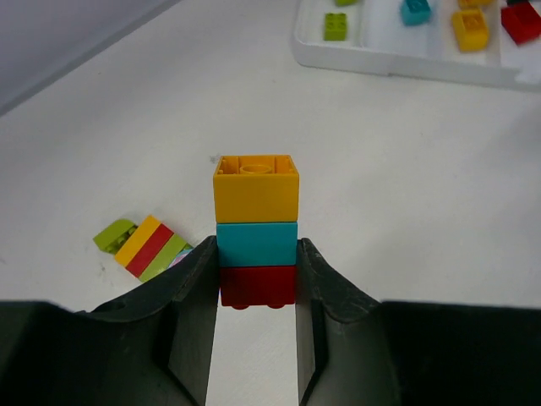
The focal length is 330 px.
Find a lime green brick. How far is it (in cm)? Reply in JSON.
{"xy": [335, 21], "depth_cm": 46.1}
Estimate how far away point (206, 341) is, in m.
0.11
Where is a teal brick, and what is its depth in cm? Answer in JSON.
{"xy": [247, 244], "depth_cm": 12.7}
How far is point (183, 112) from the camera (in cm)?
45.4
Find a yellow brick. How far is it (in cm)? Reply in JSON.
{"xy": [145, 230], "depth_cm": 37.5}
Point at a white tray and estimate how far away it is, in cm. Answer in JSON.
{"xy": [373, 25], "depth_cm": 47.8}
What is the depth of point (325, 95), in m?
0.45
